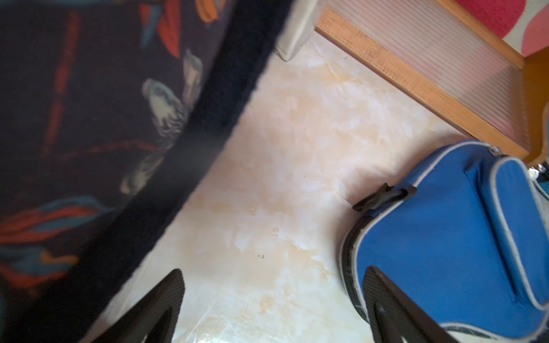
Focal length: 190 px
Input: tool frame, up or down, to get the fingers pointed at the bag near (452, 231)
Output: down
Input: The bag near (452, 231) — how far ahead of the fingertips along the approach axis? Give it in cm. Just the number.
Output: 7.7
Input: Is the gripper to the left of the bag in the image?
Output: yes
